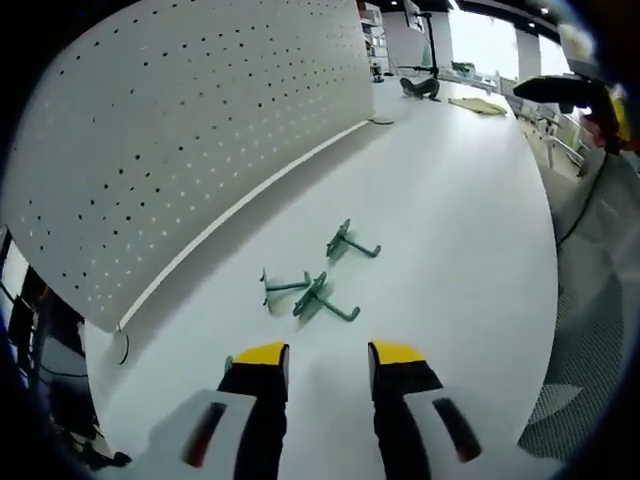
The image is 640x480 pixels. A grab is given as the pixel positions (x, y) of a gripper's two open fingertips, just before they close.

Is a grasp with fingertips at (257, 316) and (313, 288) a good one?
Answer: No

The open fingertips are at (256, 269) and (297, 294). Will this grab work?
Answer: No

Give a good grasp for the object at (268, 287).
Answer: [[264, 264], [283, 314]]

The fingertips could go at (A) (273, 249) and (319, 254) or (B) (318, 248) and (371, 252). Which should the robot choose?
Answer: B

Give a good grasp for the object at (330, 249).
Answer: [[319, 241], [376, 242]]

